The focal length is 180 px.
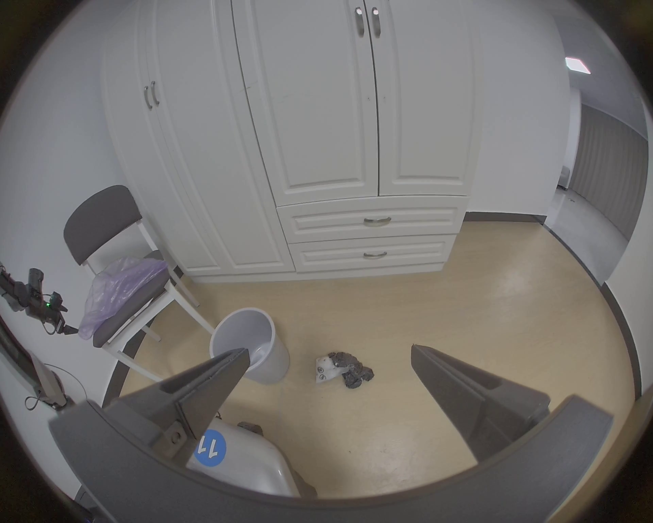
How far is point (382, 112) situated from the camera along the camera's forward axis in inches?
17.14

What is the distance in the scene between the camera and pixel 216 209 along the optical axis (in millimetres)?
681

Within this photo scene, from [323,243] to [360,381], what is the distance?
0.569m

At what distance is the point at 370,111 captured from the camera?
43.5 cm

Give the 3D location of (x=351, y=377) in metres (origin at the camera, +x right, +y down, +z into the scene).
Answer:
(0.086, 0.394, 0.538)

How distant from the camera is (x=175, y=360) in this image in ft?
2.120

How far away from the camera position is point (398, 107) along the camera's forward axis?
0.418m

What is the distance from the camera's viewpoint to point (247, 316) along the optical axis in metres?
0.586

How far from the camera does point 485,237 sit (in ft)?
3.466

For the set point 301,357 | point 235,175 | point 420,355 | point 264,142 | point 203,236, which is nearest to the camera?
point 420,355

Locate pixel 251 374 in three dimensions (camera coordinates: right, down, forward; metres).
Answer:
(-0.221, 0.331, 0.441)

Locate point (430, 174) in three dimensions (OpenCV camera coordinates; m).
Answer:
(0.381, -0.321, 0.554)

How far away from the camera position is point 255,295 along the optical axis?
931 mm

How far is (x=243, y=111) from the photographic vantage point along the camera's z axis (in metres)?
0.433

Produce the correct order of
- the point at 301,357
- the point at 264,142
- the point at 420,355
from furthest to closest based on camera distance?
the point at 301,357
the point at 264,142
the point at 420,355

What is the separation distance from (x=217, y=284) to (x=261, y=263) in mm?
415

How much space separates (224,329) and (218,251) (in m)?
0.474

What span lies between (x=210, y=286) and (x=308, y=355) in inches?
32.18

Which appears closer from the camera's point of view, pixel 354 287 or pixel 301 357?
pixel 301 357

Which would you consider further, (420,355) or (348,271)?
(348,271)

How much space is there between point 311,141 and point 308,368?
81.2cm

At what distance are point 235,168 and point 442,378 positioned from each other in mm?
754

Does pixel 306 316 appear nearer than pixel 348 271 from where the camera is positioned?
Yes
